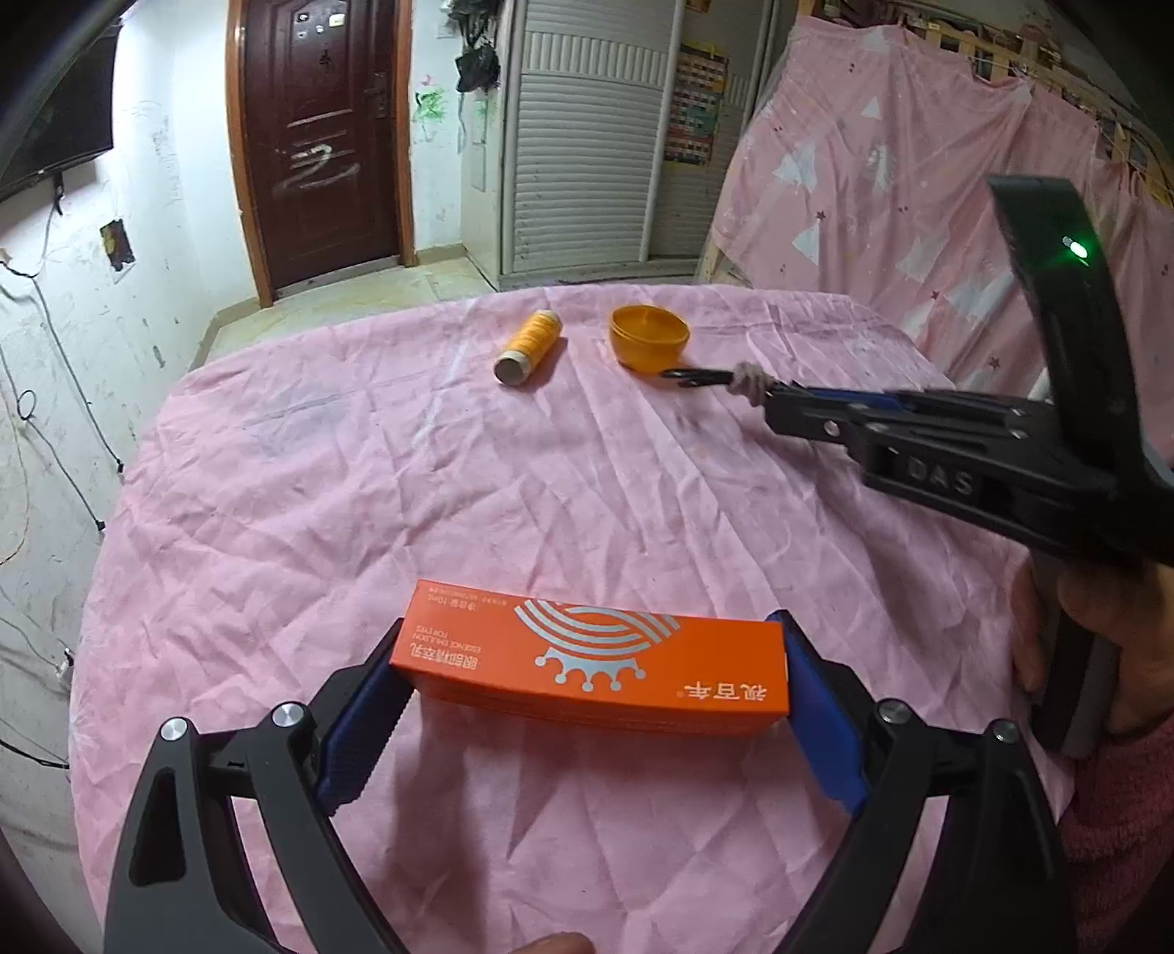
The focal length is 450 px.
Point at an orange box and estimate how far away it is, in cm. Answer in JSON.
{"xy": [532, 657], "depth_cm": 9.4}
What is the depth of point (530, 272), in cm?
188.8
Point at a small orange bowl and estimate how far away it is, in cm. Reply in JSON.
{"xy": [642, 343], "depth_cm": 20.8}
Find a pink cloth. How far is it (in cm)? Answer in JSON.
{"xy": [307, 475], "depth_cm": 15.7}
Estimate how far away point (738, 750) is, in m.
0.110
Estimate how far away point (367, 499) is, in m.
0.153
